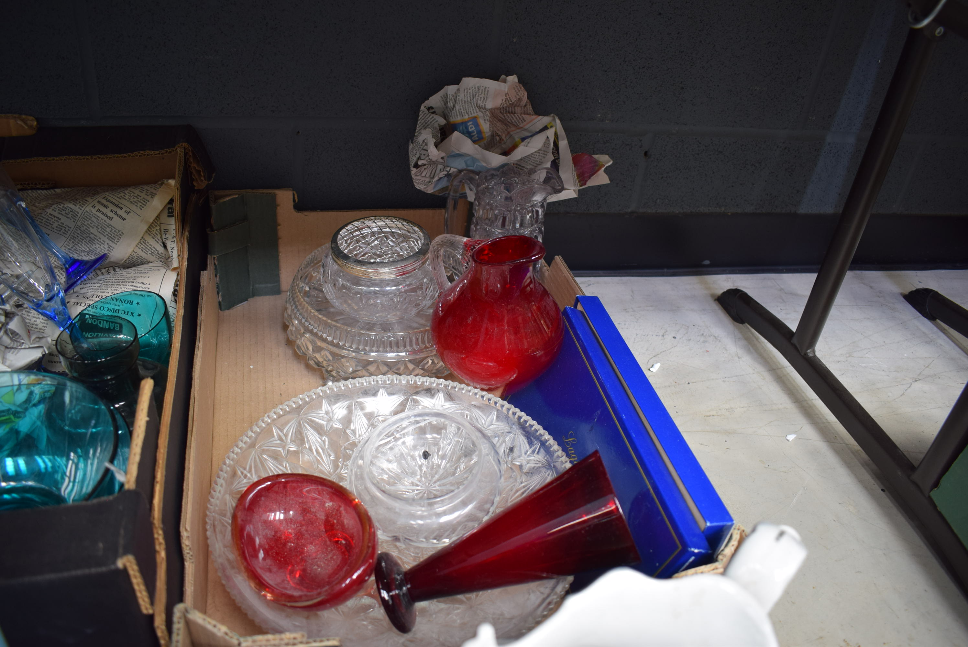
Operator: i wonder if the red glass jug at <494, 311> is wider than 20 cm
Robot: no
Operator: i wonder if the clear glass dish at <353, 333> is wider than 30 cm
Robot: no
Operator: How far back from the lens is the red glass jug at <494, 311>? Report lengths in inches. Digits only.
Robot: 26.7
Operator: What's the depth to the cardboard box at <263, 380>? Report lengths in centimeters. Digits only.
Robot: 79.6
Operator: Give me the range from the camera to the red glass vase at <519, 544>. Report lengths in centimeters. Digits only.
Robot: 52.7
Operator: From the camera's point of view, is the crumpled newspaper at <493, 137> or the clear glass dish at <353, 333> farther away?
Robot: crumpled newspaper
